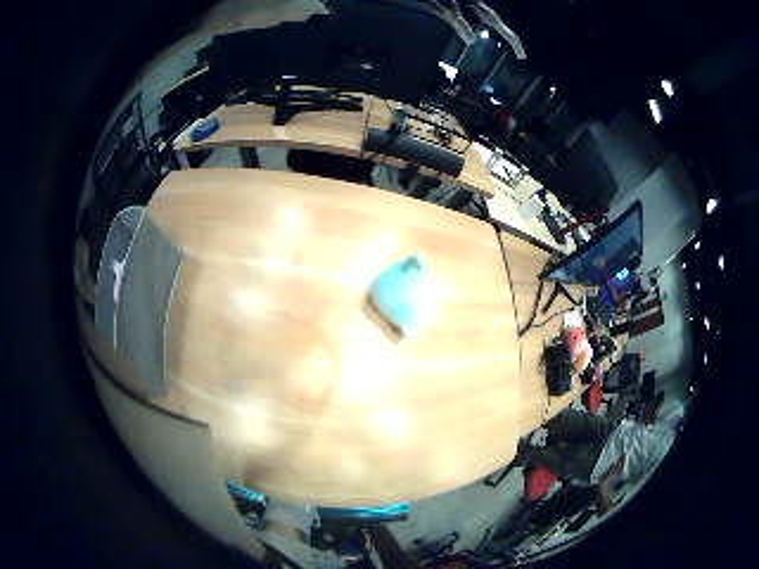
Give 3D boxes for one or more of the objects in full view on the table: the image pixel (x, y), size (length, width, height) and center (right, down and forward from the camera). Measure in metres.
- light blue object: [397, 295], [0.119, 0.082, 0.091], [0.024, 0.026, 0.307] m

